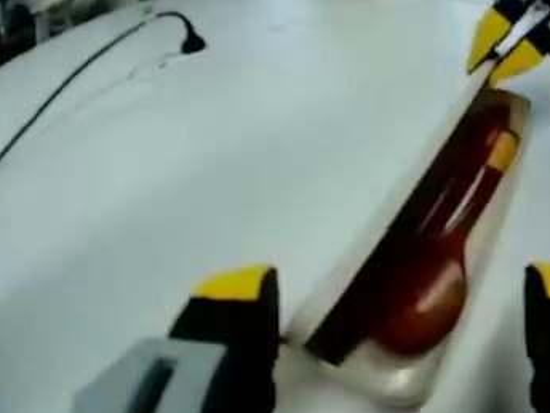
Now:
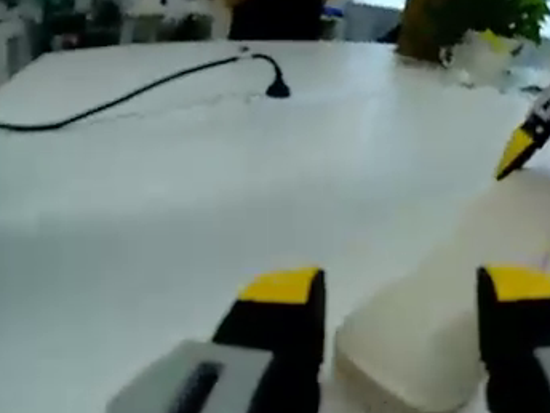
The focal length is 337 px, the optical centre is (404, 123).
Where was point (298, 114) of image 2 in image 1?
[219, 63]
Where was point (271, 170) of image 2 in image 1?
[202, 140]
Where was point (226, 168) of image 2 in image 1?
[156, 153]
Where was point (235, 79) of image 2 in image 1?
[147, 45]
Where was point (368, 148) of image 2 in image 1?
[300, 84]
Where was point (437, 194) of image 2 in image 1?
[385, 122]
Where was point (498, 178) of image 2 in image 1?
moved
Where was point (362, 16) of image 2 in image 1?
out of view
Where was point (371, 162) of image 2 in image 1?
[307, 100]
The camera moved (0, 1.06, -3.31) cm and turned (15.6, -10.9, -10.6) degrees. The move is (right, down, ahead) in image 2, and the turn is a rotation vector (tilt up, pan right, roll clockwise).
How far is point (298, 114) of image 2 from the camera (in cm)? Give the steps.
In image 1: (219, 63)
Lens distortion: too large to triangulate
Depth by eye ≈ 41.2 cm
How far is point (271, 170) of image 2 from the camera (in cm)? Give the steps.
In image 1: (202, 140)
Lens distortion: too large to triangulate
Depth by eye ≈ 27.1 cm
